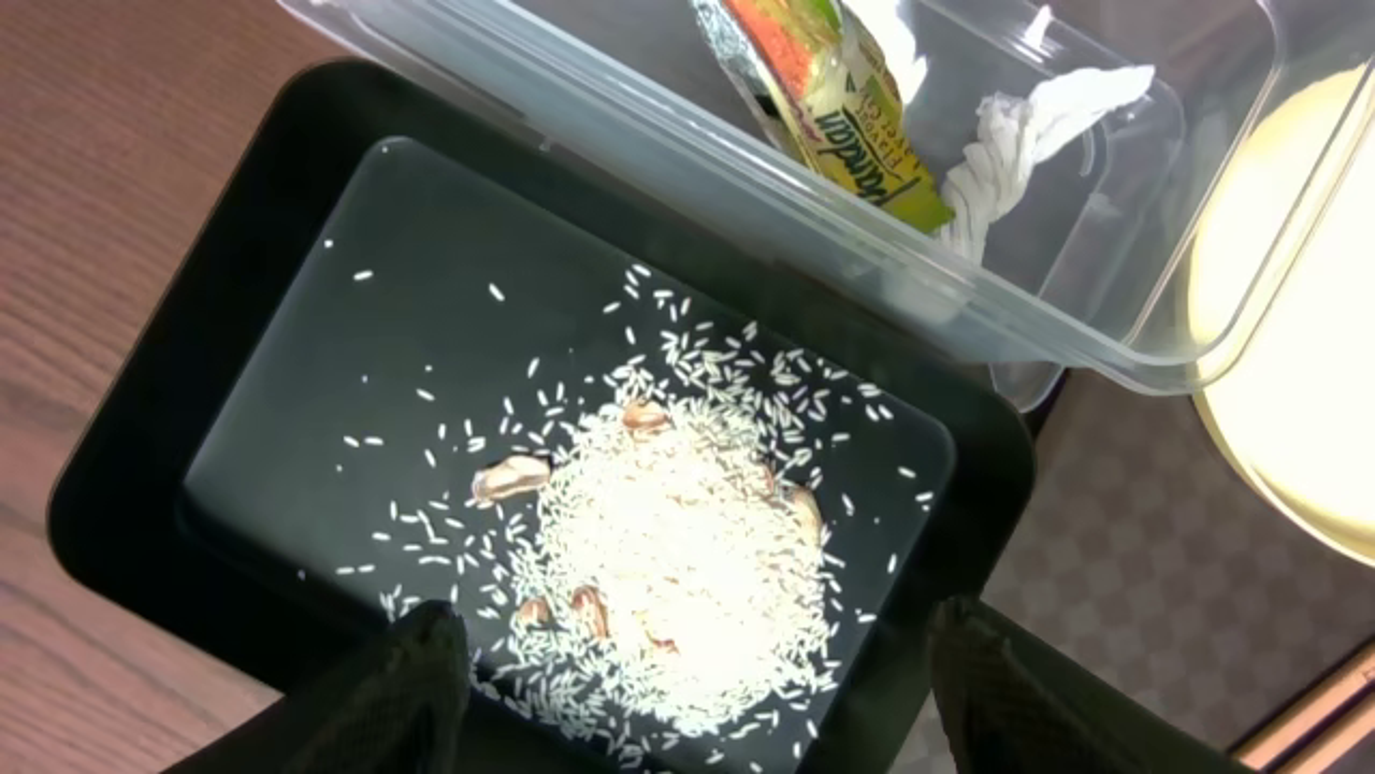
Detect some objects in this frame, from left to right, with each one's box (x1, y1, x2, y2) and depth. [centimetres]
black tray: [49, 62, 1033, 772], 25.4 cm
clear plastic container: [281, 0, 1375, 406], 26.1 cm
brown nut: [473, 456, 552, 505], 25.4 cm
brown nut: [571, 587, 608, 639], 25.3 cm
brown nut: [623, 400, 670, 434], 25.6 cm
yellow snack packet: [696, 0, 952, 232], 23.8 cm
brown nut: [784, 486, 823, 546], 25.5 cm
gray woven placemat: [894, 374, 1375, 774], 25.8 cm
crumpled white tissue: [935, 67, 1154, 264], 23.8 cm
cream round plate: [1188, 71, 1375, 565], 26.0 cm

